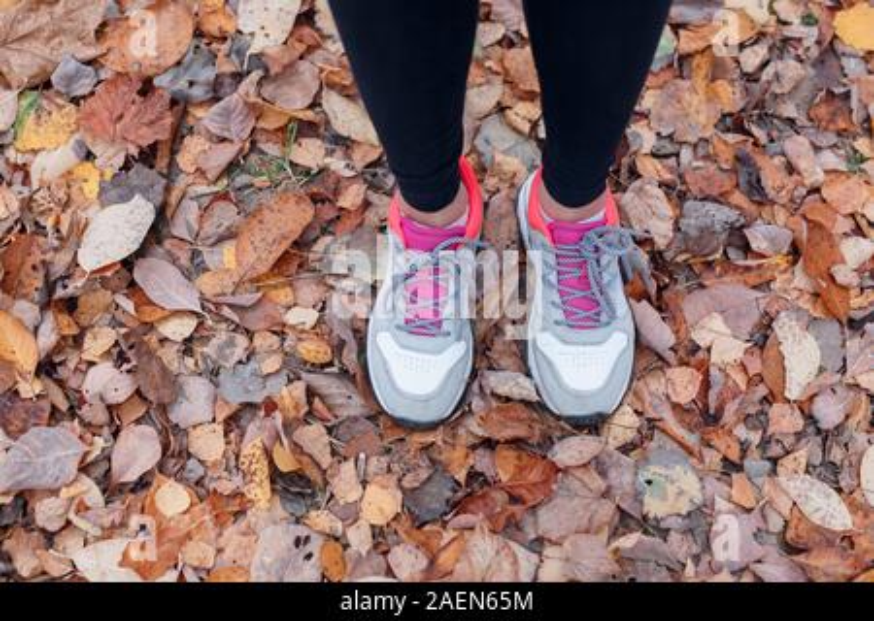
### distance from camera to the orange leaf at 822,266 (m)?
1.275 meters

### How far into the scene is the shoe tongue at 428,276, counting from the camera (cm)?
123.2 centimeters

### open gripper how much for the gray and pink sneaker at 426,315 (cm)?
8.7 centimeters

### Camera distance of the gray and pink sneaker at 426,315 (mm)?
1230 millimeters

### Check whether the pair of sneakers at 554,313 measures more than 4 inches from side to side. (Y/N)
Y

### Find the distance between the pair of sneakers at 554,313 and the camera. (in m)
1.236 meters

